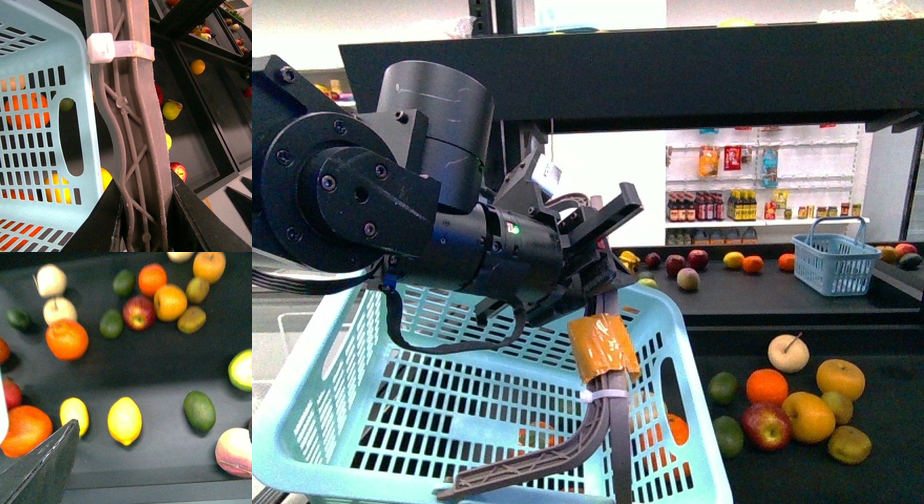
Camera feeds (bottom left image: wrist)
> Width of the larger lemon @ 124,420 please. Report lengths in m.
It measures about 0.075 m.
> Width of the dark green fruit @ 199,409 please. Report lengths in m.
It measures about 0.056 m.
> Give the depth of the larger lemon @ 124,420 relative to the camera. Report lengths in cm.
Roughly 38.7 cm from the viewpoint.
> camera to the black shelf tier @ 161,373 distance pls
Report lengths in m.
I'd say 0.487 m.
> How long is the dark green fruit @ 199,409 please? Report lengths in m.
Approximately 0.084 m.
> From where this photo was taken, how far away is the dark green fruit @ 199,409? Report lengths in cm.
Depth: 39.4 cm.
